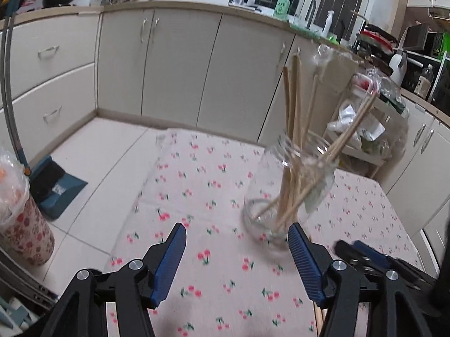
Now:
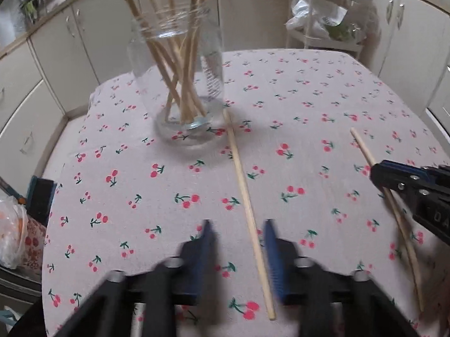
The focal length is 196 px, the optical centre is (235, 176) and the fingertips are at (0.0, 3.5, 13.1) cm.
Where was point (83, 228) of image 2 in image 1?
[173, 292]
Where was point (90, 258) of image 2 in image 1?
[180, 323]
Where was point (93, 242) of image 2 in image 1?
[184, 311]
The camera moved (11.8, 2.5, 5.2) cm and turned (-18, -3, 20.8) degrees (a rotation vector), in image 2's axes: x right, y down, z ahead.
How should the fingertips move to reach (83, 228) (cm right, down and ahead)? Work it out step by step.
Same point in image 1: (173, 292)
Lens distortion: too large to triangulate
Estimated depth: about 12.9 cm
Right of the camera: about -13.5 cm
Down from the camera: about 4.6 cm
From the fingertips = (right, down, depth) - fingertips = (-13.5, 4.6, 12.9) - (0.0, 3.5, 13.1) = (-13.5, 1.1, -0.2) cm
Between the fingers? no
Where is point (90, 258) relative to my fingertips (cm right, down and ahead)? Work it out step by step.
Same point in image 1: (180, 323)
Lens distortion: too large to triangulate
Estimated depth: about 11.3 cm
Right of the camera: about -11.5 cm
Down from the camera: about 6.5 cm
From the fingertips = (right, down, depth) - fingertips = (-11.5, 6.5, 11.3) - (0.0, 3.5, 13.1) = (-11.5, 3.0, -1.8) cm
Between the fingers? no
